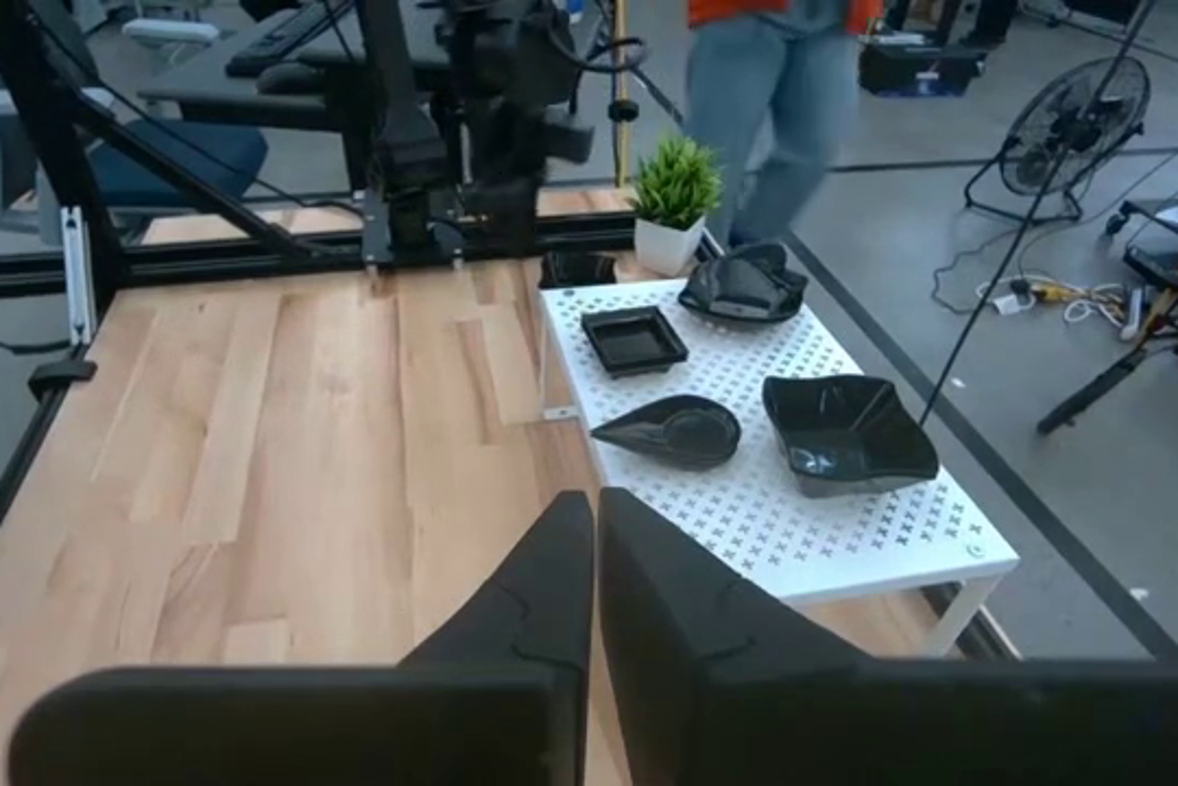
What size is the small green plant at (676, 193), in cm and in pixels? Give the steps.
Physical span ≈ 10.2 cm
Edge pixels: (670, 225), (688, 137)
Span in the image = √((688 − 670)² + (225 − 137)²) = 90 px
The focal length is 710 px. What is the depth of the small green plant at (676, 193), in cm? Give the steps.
Depth = focal length × physical span / span in the image = 710 × 10.2 / 90 = 80.5 cm
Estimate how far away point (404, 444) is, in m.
0.655
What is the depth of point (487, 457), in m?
0.642
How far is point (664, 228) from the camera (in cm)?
83.3
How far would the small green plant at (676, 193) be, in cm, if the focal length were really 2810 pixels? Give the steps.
Depth = focal length × physical span / span in the image = 2810 × 10.2 / 90 = 318.5 cm
